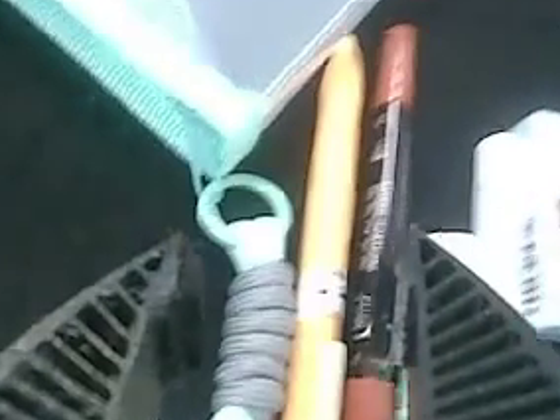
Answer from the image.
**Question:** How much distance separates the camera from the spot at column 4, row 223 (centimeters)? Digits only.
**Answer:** 21.3

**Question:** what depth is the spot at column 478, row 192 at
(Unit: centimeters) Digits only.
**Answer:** 25.0

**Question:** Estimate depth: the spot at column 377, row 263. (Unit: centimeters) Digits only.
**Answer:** 22.7

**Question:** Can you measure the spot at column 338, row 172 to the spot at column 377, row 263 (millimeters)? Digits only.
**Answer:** 26

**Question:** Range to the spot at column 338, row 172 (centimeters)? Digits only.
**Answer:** 23.4

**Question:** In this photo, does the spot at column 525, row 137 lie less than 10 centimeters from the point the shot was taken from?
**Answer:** no

